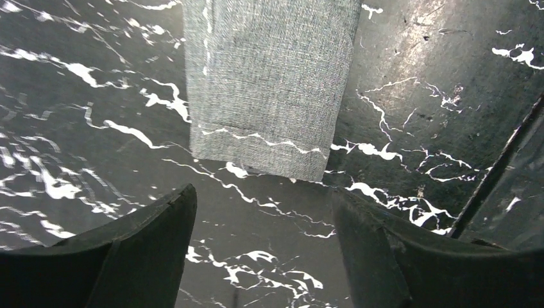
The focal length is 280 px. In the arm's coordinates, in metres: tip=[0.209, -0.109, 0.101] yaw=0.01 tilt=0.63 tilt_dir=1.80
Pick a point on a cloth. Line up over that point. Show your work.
Cloth: pixel (269, 47)
Where the gripper would land: (272, 167)
Error right in the image ≈ -0.004 m
Error up in the image ≈ 0.078 m
Image right, in the arm's axes = (cos(yaw), sin(yaw)) = (cos(0.01), sin(0.01)) = (1.000, 0.010)
Image up, in the arm's axes = (-sin(yaw), cos(yaw)) = (-0.010, 1.000)
Move = error right · image right + error up · image up = -0.004 · (1.000, 0.010) + 0.078 · (-0.010, 1.000) = (-0.005, 0.078) m
New position = tip + move = (0.209, -0.109) + (-0.005, 0.078) = (0.204, -0.031) m
Length of the move = √((-0.005)² + 0.078²) = 0.078 m
Lined up to begin with (within 0.02 m)? 0.078 ≥ 0.02, so no
